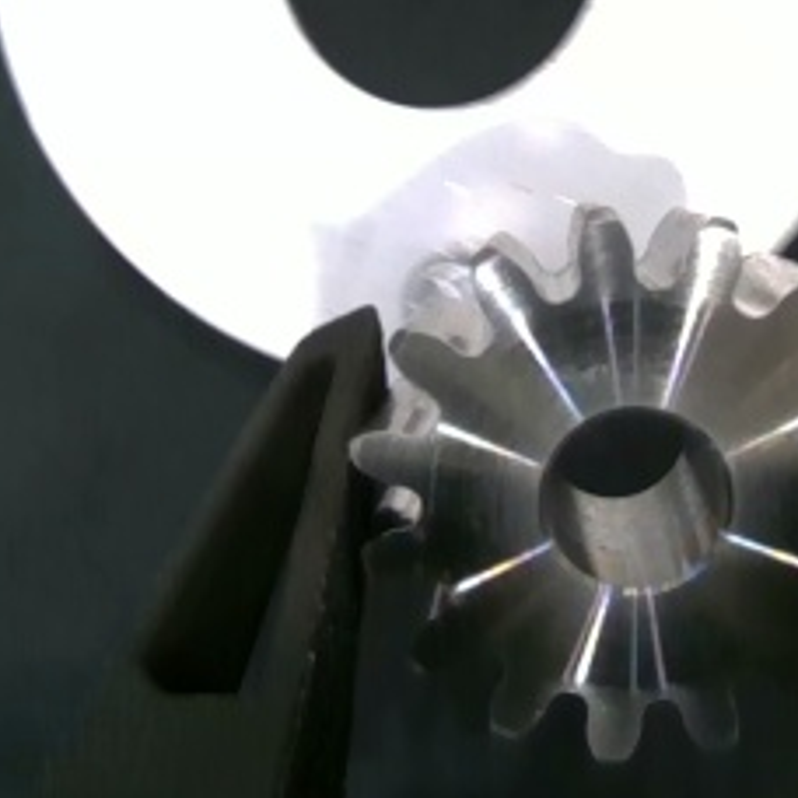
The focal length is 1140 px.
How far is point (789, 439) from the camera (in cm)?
9.6
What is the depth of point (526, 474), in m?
0.097
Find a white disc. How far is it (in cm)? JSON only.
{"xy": [271, 187], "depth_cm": 17.4}
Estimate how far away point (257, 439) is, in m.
0.096
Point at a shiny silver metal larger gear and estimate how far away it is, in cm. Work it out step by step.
Location: (638, 400)
Edges: (450, 661), (790, 261)
Size in pixels = √((790 - 450)² + (661 - 261)²) = 525 px
Actual size ≈ 4.6 cm
Distance = focal length × actual size / size in pixels = 1140 × 4.6 / 525 = 10.0 cm
